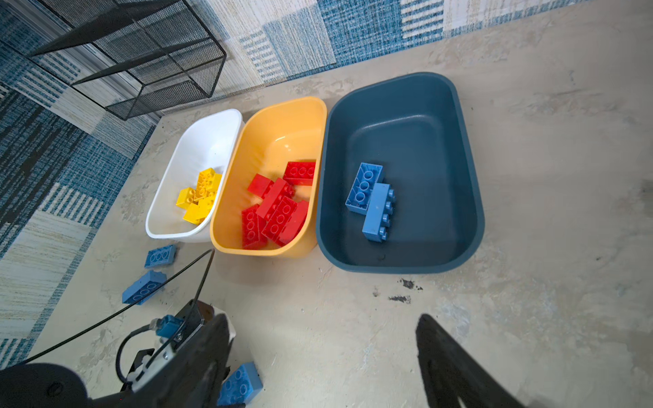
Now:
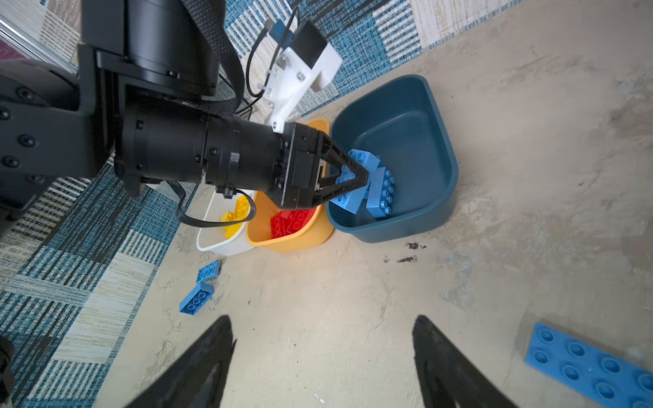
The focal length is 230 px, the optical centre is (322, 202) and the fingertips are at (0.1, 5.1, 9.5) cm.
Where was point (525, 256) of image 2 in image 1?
[528, 326]
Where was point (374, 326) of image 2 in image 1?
[356, 368]
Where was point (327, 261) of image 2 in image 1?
[307, 278]
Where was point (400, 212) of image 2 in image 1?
[397, 241]
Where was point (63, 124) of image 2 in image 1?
out of view
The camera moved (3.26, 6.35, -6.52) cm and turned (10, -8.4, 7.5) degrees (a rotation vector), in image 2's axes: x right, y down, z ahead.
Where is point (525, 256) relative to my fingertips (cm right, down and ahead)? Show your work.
Match in image 1: (528, 326)
Lens distortion: small
Corrected for the turn = (528, 326) rotated by (-10, 8.4, -7.5) degrees = (656, 373)
Disparity in x = 656 − 525 = 131 px
Pixels from centre = 656 − 322 = 334 px
Depth = (focal length × move right − pixels from centre × move ahead) / disparity = (230 × 3.26 − 334 × (-6.52)) / 131 = (749.8 − (-2177.68)) / 131 = 2927.48 / 131 = 22.3 cm
Right of the camera ≈ 19.8 cm
Down from the camera ≈ 4.9 cm
From the fingertips = (right, down, depth) − fingertips = (19.8, 4.9, 22.3) − (0.1, 5.1, 9.5) = (19.7, -0.2, 12.8) cm
Would the fingertips close on that exact spot? no
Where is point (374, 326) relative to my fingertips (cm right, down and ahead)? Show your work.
Match in image 1: (356, 368)
Lens distortion: small
Corrected for the turn = (356, 368) rotated by (-10, 8.4, -7.5) degrees = (430, 439)
Disparity in y = 439 − 326 = 113 px
Pixels from centre = 439 − 202 = 237 px
Depth = (focal length × move down − pixels from centre × move ahead) / disparity = (230 × 6.35 − 237 × (-6.52)) / 113 = (1460.5 − (-1545.24)) / 113 = 3005.74 / 113 = 26.6 cm
Right of the camera ≈ 6.1 cm
Down from the camera ≈ 13.4 cm
From the fingertips = (right, down, depth) − fingertips = (6.1, 13.4, 26.6) − (0.1, 5.1, 9.5) = (6.0, 8.3, 17.1) cm
Would the fingertips close on that exact spot? no
